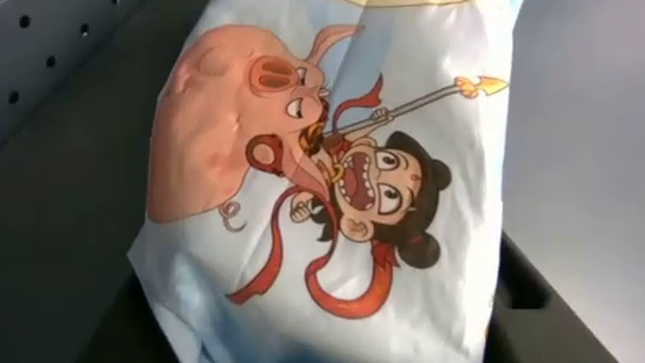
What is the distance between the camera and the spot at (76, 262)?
I'd say 18.7 cm.
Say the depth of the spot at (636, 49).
It's roughly 24.2 cm from the lens.
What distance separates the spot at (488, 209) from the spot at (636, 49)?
They're about 22.5 cm apart.
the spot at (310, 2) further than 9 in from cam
No.
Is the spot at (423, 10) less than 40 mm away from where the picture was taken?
No.
